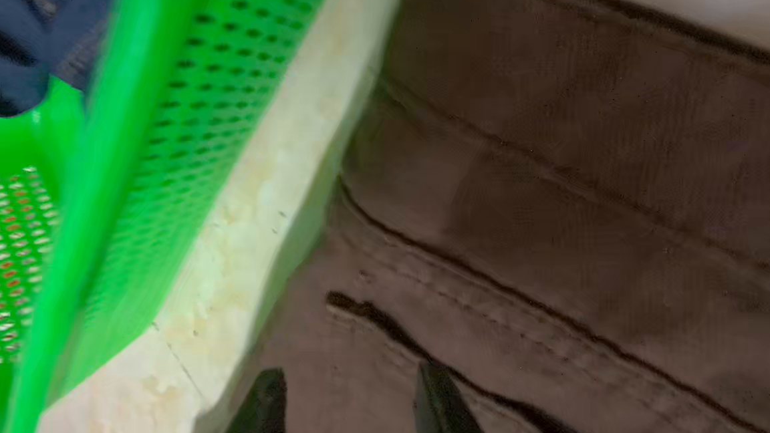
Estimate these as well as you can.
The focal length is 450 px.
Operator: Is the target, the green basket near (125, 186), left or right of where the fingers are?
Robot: Left.
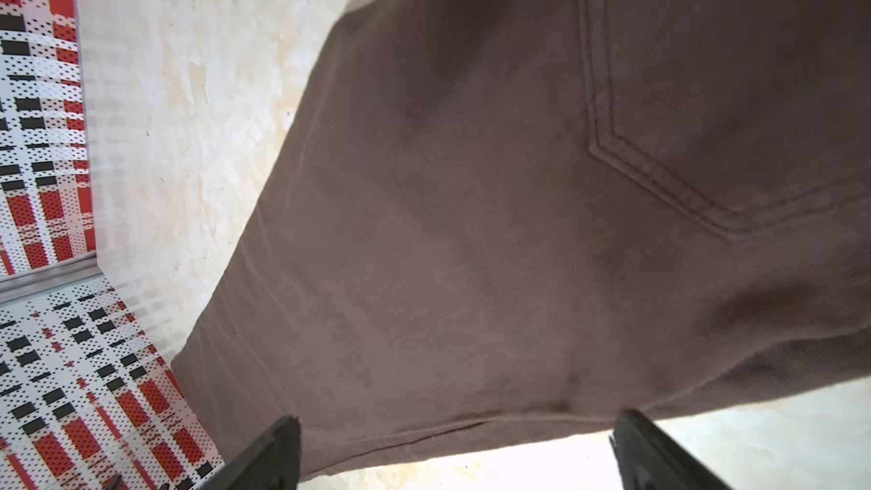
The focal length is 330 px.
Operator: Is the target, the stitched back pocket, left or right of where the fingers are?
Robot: Right.
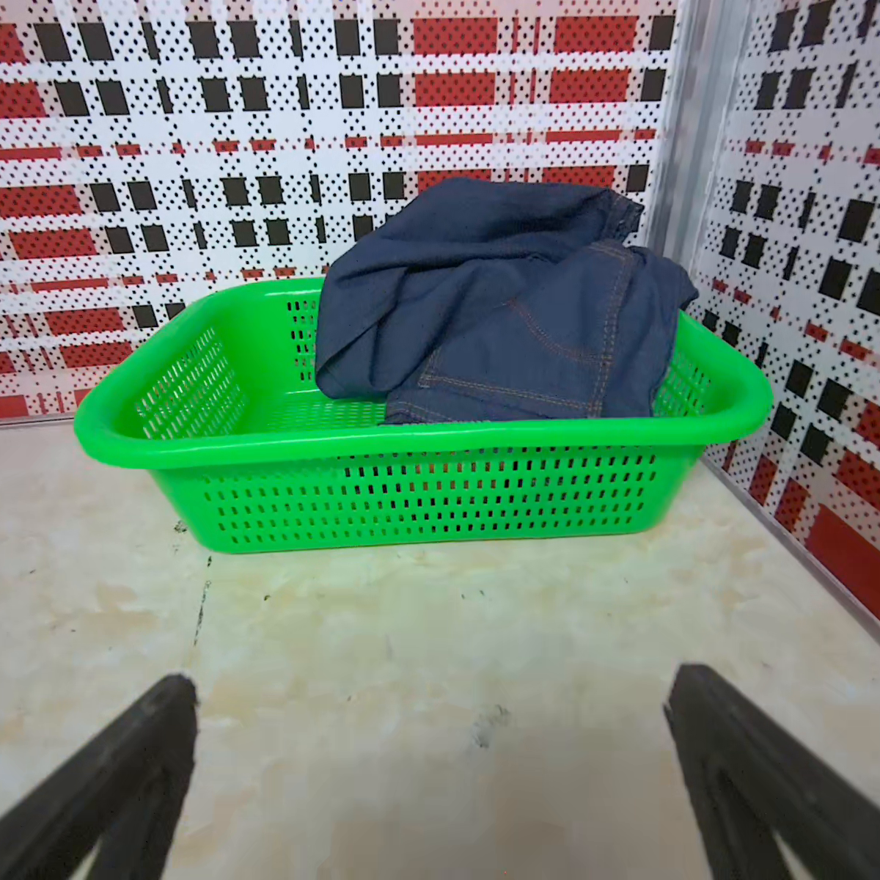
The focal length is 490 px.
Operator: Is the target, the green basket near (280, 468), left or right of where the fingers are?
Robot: Left.
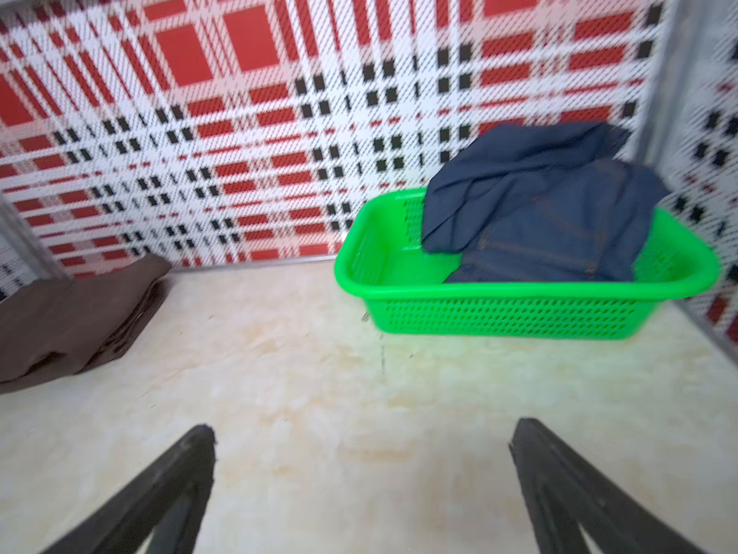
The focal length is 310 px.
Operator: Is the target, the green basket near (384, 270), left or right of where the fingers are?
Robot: Right.
